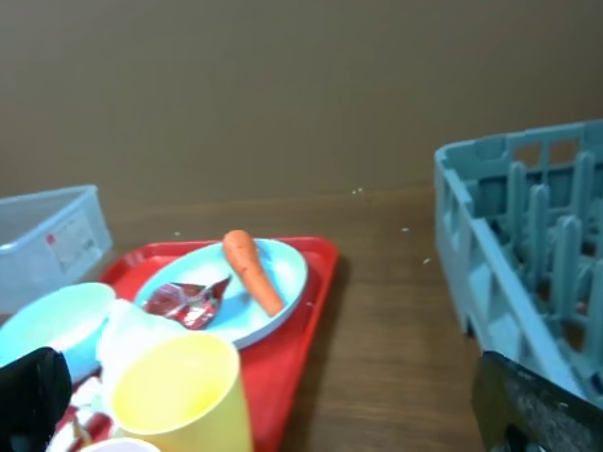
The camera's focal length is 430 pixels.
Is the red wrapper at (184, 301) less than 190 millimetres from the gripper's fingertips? No
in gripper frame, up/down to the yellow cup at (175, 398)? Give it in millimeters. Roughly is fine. 159 down
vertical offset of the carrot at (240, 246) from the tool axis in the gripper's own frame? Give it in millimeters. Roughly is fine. 159 down
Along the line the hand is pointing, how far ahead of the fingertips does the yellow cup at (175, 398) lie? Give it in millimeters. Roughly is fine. 135
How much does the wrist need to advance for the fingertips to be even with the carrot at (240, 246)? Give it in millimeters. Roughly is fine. 343
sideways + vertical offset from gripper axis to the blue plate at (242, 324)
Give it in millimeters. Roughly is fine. 25 left, 193 down
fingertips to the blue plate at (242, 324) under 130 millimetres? No
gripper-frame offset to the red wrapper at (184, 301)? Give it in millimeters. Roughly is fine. 81 left, 178 down, 268 forward
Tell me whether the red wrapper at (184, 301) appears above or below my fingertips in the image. Above
